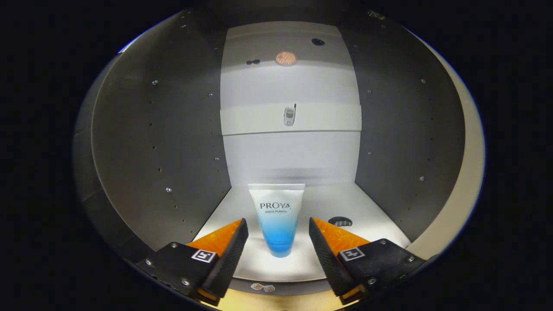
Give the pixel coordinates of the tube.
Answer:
[277, 218]

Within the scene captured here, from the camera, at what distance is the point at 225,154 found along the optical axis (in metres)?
0.359

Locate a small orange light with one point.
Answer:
(286, 58)

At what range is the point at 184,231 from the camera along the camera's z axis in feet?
0.499

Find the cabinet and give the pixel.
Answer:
(285, 129)

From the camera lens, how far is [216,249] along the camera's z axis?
0.222 ft

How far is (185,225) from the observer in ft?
0.521
